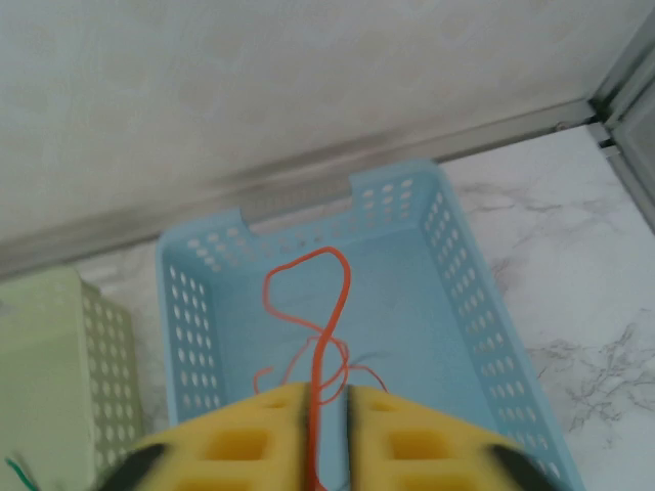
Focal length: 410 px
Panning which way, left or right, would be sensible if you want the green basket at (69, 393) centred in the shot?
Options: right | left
left
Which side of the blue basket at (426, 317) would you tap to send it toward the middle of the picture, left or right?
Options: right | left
right
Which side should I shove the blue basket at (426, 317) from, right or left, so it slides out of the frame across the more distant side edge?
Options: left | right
right
